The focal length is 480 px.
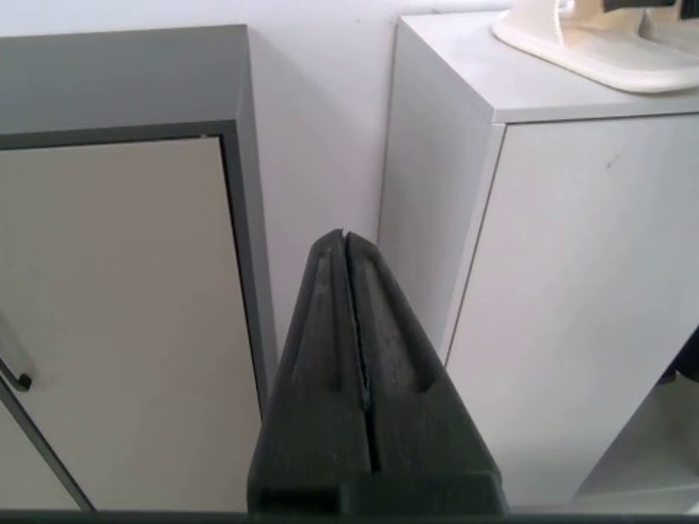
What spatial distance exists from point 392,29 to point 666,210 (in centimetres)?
31.1

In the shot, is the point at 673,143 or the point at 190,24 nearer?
the point at 673,143

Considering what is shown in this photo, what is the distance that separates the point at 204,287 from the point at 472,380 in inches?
10.63

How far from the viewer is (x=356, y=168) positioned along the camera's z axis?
599mm

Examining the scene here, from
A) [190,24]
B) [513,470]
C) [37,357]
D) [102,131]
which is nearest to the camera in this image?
[102,131]

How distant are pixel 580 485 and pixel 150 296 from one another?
64.7cm

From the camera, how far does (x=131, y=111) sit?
0.988 ft

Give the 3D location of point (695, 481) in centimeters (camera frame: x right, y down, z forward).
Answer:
(47.5, 30.3, 69.3)

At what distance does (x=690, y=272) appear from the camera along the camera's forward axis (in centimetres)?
41.4

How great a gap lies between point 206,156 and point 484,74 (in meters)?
0.215

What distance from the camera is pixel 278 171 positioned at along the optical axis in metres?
0.583

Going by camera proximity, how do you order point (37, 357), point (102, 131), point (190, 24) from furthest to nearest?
1. point (190, 24)
2. point (37, 357)
3. point (102, 131)

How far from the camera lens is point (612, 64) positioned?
0.354m

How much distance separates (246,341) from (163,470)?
22.8 centimetres

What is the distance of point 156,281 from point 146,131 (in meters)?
0.108

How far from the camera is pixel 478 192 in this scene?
1.123ft

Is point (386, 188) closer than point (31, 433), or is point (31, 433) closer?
point (31, 433)

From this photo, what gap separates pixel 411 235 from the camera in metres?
0.504

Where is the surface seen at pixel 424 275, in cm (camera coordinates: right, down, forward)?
(7.0, 1.4, 46.5)

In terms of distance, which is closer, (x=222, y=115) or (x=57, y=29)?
(x=222, y=115)

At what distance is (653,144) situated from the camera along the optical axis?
0.335 metres

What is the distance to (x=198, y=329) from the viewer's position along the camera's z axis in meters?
0.369

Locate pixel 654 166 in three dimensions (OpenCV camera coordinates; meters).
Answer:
(0.207, -0.065, 0.345)
